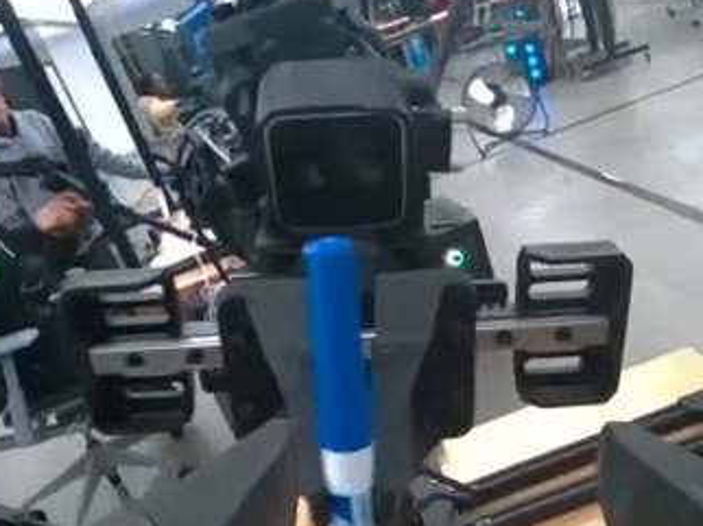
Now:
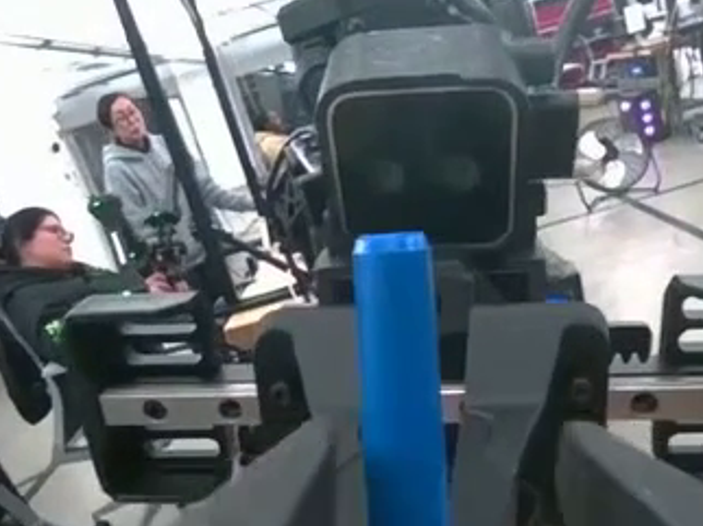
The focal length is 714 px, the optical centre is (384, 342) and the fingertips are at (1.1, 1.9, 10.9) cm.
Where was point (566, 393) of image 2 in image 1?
[446, 334]
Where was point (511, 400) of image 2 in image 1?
[407, 340]
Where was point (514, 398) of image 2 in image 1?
[409, 338]
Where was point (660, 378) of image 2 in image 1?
[514, 320]
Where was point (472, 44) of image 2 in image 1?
[369, 78]
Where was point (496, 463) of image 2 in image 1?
[398, 383]
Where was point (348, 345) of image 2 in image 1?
[290, 305]
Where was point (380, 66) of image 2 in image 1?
[301, 97]
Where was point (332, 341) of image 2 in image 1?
[275, 300]
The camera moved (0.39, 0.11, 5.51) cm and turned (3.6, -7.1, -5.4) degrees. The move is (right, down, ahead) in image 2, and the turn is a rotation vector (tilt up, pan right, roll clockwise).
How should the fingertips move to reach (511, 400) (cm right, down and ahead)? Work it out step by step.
Match in image 1: (407, 340)
Lens distortion: small, but there's too little parallax to triangulate reliably
Depth by eye ≈ 14.8 cm
Right of the camera = (x - centre x) · depth / focal length = (511 - 384) · 14.8 / 714 = 2.6 cm
Down from the camera = (y - centre y) · depth / focal length = (400 - 342) · 14.8 / 714 = 1.2 cm
Offset = (right, down, depth) - fingertips = (2.6, 1.2, 14.8) - (1.1, 1.9, 10.9) = (1.5, -0.7, 3.9) cm
Between the fingers? no
